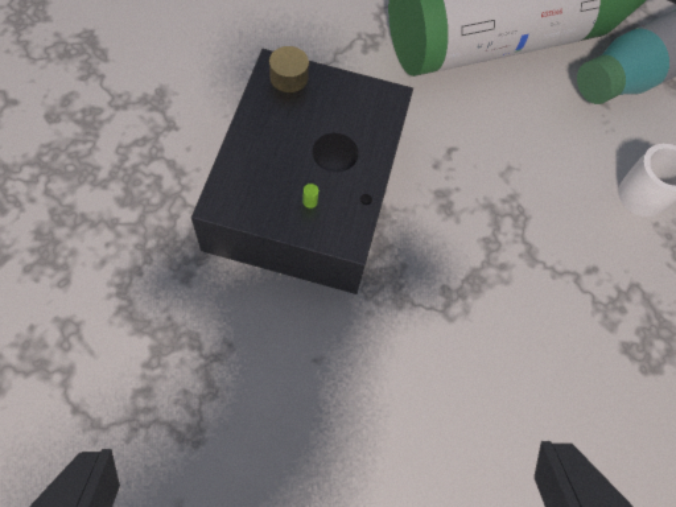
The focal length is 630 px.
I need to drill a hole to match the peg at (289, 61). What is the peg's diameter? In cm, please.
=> 2.3 centimetres
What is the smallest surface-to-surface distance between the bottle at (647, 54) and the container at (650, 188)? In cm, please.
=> 4.8 centimetres
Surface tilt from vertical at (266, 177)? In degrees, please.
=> 90°
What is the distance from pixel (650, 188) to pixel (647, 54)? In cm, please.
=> 9.7 centimetres
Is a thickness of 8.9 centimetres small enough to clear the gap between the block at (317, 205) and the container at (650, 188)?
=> Yes
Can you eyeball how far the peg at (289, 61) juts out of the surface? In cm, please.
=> 1.4 centimetres
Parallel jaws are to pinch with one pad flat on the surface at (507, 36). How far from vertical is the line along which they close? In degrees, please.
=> 75°
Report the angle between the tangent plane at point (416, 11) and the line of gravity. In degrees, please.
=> 2°
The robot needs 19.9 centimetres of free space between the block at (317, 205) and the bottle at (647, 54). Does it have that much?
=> No
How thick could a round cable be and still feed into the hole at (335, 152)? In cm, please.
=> 2.7 centimetres
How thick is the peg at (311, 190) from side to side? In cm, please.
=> 0.8 centimetres
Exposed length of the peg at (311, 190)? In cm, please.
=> 1.2 centimetres
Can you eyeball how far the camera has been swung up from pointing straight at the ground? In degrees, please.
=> 25°
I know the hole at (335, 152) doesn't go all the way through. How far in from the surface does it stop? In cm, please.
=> 1.5 centimetres
